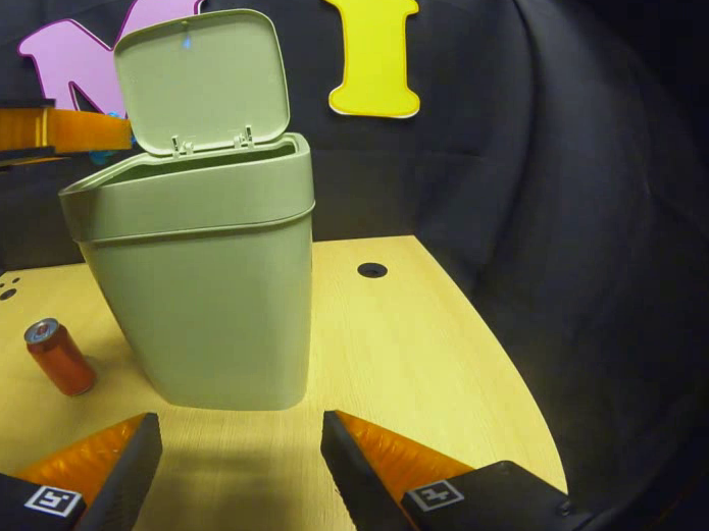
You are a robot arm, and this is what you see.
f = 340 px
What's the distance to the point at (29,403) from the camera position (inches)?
9.3 inches
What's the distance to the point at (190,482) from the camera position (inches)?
8.7 inches
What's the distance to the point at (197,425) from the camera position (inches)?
11.2 inches
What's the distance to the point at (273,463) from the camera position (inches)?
10.3 inches
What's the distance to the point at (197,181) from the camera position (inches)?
7.0 inches
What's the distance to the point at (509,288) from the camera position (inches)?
27.3 inches
